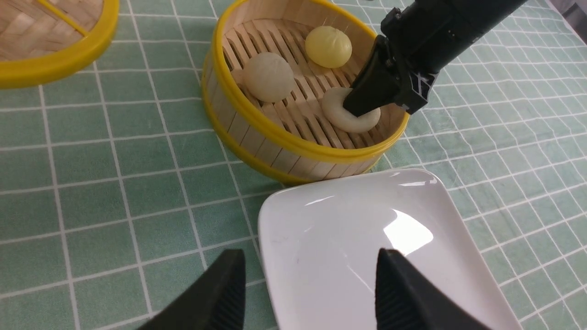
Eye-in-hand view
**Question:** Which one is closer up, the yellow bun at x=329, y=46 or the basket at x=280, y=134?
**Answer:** the basket

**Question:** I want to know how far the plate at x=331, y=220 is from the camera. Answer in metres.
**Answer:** 0.41 m

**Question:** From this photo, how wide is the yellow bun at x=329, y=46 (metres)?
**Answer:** 0.05 m

